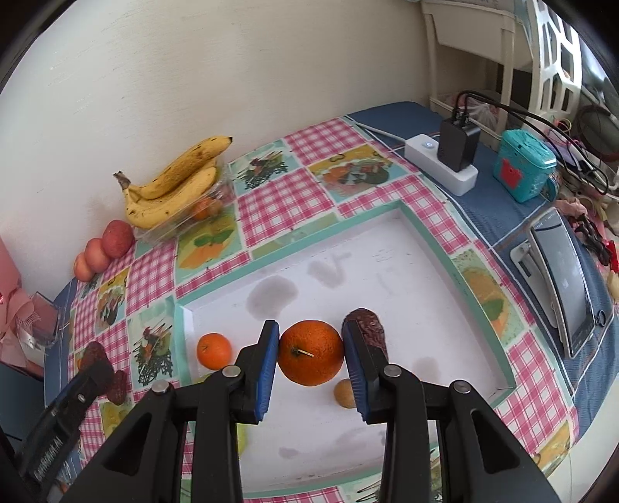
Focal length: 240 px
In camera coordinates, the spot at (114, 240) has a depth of 35.3 cm.
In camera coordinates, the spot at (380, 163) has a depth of 31.6 cm.
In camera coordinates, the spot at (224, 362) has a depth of 21.0 cm.
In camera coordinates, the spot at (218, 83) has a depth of 30.2 cm.
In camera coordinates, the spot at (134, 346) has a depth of 27.1 cm.
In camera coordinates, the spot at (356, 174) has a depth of 31.1 cm.
